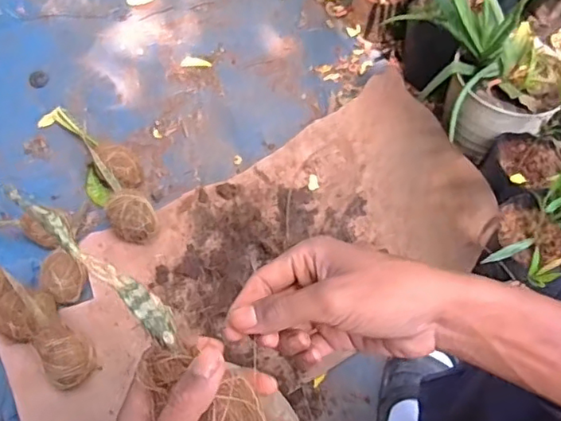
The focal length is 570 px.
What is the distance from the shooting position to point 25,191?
95.8cm

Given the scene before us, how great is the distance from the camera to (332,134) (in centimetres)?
104.6

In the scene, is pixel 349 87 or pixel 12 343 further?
pixel 349 87

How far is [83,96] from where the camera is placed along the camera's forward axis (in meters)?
1.081

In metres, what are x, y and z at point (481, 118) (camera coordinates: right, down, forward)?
(0.303, -0.138, 0.887)

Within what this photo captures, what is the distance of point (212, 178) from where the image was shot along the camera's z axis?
3.322ft

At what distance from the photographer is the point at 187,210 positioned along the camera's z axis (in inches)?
38.16

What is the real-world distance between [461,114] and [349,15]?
1.364ft

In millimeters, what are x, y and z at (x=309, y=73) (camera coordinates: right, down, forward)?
(56, -268, 1143)

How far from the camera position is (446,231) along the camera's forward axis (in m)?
0.882

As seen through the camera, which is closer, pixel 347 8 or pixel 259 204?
pixel 259 204

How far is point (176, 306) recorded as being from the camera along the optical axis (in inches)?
34.50

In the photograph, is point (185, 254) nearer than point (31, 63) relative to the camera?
Yes

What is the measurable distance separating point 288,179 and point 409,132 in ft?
0.712

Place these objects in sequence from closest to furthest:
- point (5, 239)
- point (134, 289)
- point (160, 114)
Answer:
1. point (134, 289)
2. point (5, 239)
3. point (160, 114)

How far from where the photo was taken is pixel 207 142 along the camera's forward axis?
105.7cm

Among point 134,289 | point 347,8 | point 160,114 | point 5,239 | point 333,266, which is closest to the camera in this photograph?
point 134,289

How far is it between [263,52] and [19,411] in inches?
31.22

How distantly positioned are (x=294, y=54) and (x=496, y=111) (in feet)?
1.506

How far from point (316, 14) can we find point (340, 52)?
4.66 inches

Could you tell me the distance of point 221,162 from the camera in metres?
1.030

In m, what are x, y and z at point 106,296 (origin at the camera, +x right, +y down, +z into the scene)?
(-0.273, 0.135, 0.876)

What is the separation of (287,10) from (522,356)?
1.025 metres
